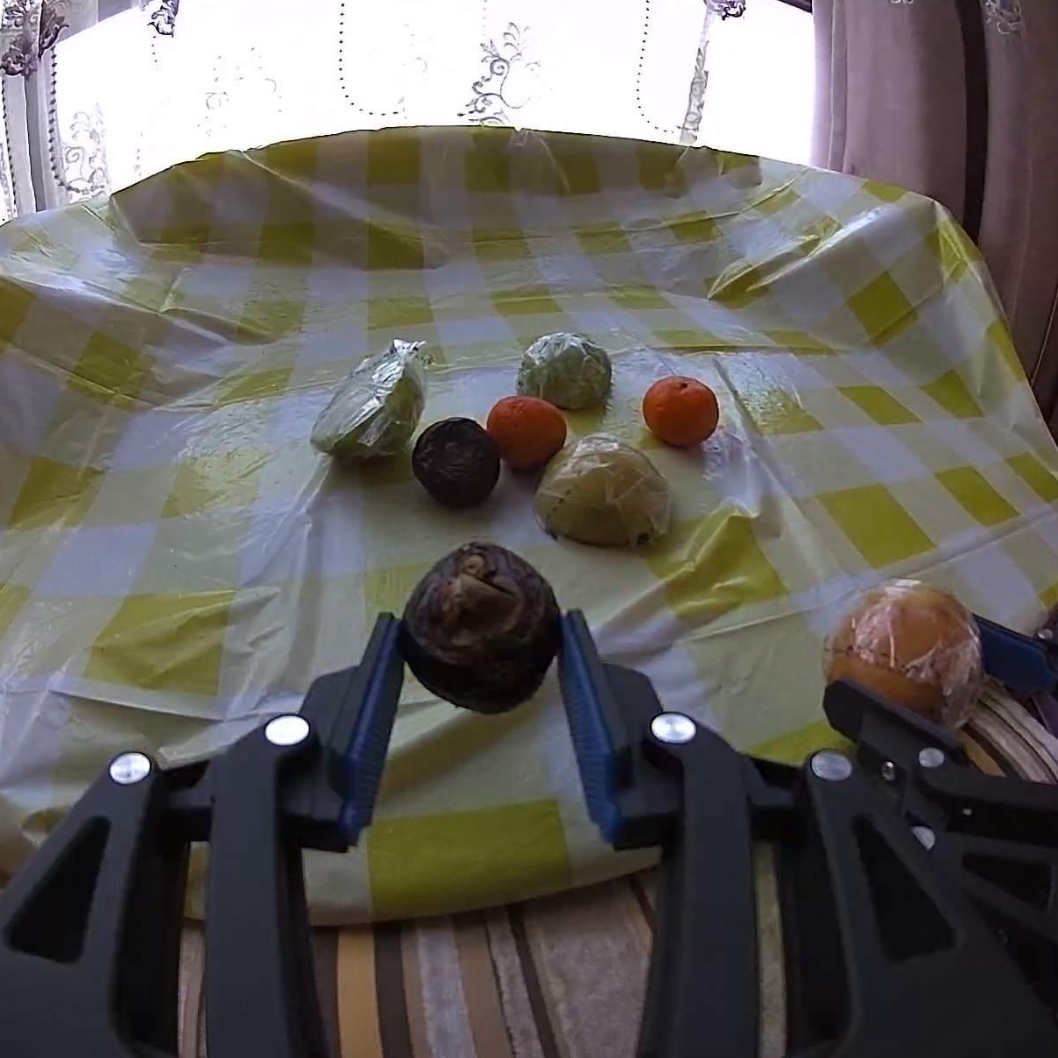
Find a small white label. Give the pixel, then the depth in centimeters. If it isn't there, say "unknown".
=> unknown
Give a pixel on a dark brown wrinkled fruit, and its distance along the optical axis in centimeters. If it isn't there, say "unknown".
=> x=479, y=624, 11.1 centimeters
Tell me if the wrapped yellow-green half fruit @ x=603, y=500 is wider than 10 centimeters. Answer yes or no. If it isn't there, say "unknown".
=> No.
